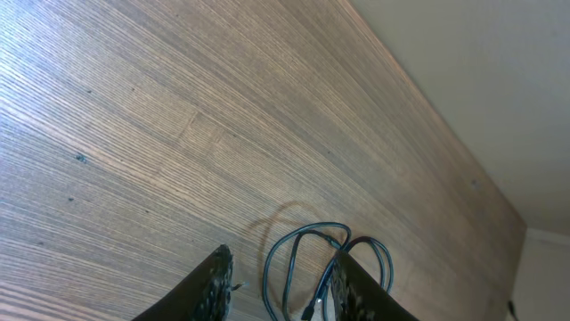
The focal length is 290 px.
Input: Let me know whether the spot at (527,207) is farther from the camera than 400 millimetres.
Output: yes
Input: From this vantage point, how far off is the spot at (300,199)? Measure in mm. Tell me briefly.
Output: The camera is 401 millimetres from the spot at (300,199).
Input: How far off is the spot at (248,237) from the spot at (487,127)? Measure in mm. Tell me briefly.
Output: Straight line: 504 millimetres.
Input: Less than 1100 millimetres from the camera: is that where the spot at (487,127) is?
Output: yes
